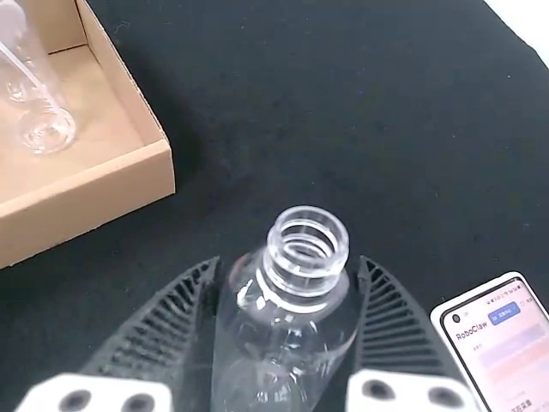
Relative to the camera, the phone at pixel (493, 344) sits at a depth of 9.1 inches.
Of the surface at (34, 163) and the surface at (444, 37), the one in front from the camera's view is the surface at (34, 163).
The distance between the camera and the cardboard box at pixel (104, 193) comes out to 8.2 inches.
The distance from the camera to the surface at (239, 136) is 10.5 inches.
Of the surface at (284, 133) and the surface at (467, 23), the one farther from the camera is the surface at (467, 23).
From the viewpoint of this photo, the surface at (145, 331) is 3.7 inches away.
